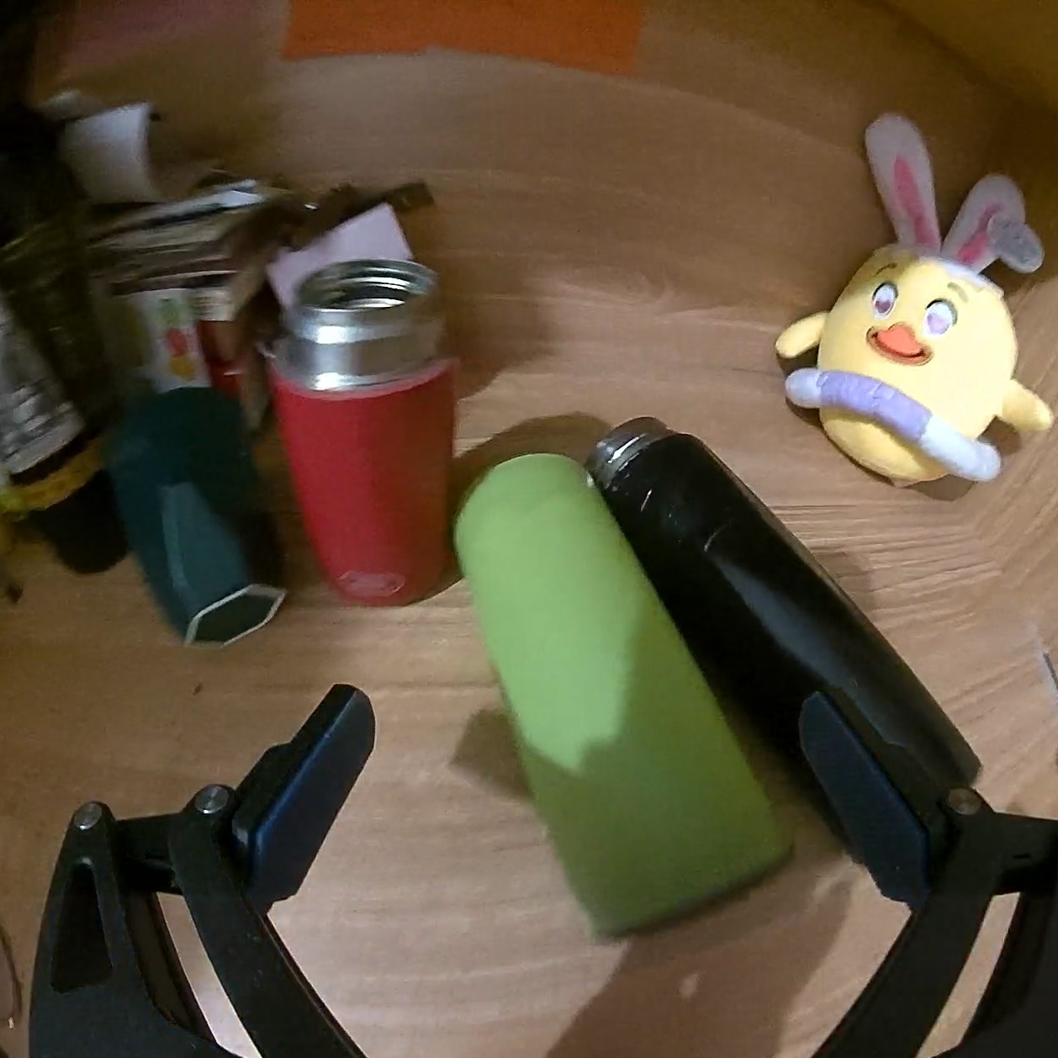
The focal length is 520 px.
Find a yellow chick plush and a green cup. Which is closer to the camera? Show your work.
Yellow chick plush: at (916, 362), depth ≈ 27.5 cm
Green cup: at (654, 810), depth ≈ 11.4 cm
Comparison: 11.4 < 27.5
Closer to the camera: green cup
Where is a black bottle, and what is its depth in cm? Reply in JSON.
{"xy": [743, 589], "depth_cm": 17.8}
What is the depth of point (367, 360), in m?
0.126
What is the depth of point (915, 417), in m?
0.266
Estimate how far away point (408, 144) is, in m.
0.228
